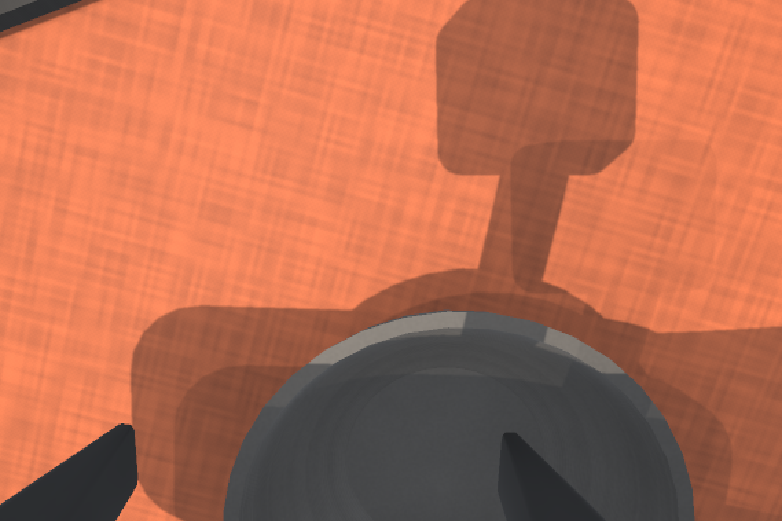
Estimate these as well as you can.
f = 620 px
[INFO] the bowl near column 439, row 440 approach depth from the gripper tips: 0.019 m
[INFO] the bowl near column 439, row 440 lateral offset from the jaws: right by 0.027 m
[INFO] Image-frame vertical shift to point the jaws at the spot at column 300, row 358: up
